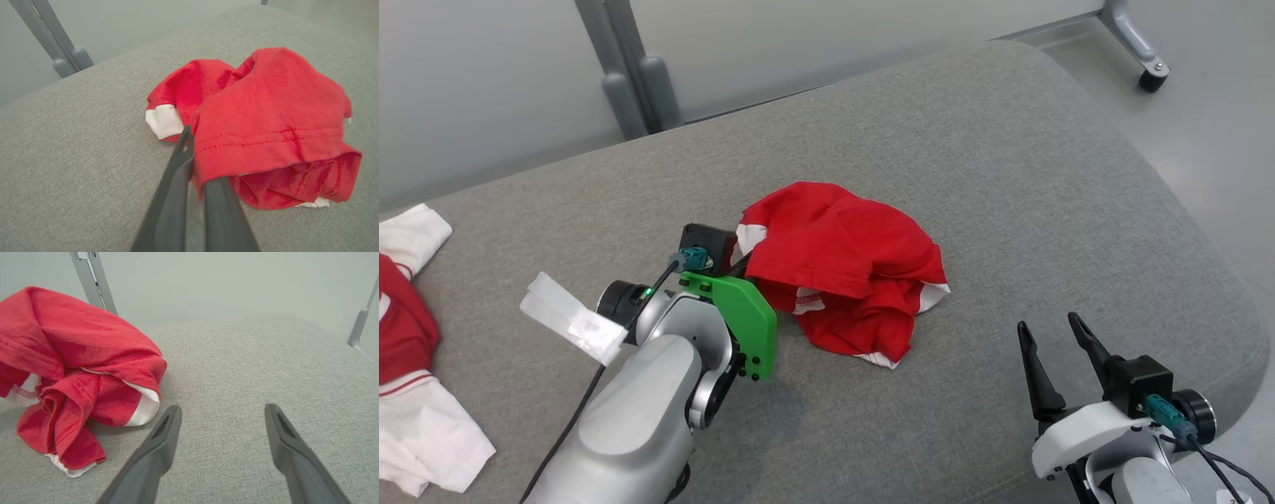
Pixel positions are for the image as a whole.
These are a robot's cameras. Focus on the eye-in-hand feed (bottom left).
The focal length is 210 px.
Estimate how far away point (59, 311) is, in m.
0.175
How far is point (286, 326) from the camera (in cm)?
41.4
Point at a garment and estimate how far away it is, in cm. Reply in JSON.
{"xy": [49, 348], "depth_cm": 15.9}
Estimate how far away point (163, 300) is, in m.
0.704
